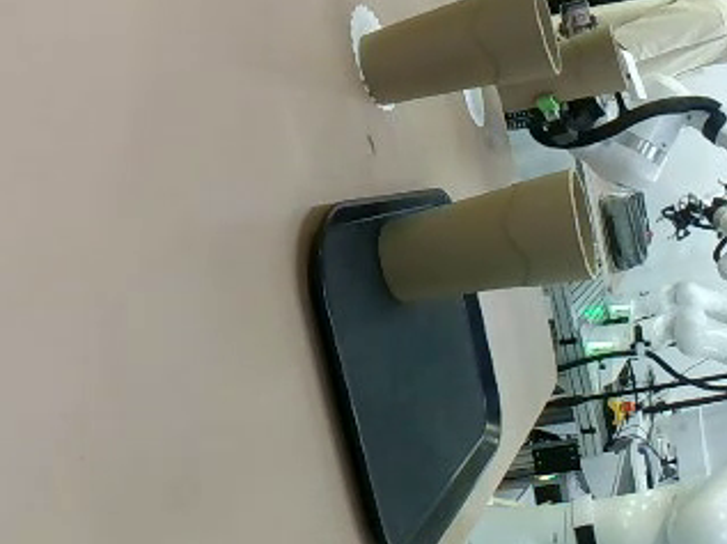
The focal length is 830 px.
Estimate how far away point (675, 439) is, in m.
2.577
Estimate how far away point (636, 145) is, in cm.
118.1
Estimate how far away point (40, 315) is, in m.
0.295
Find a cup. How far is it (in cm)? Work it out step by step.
Position in the image: (519, 235)
Opposite edges: (477, 197), (499, 289)
Size in the image = √((499 − 477)² + (289 − 197)²) = 95 px
Real size ≈ 7.0 cm
Distance = focal length × real size ÷ size in the image = 830 × 7.0 ÷ 95 = 61.2 cm
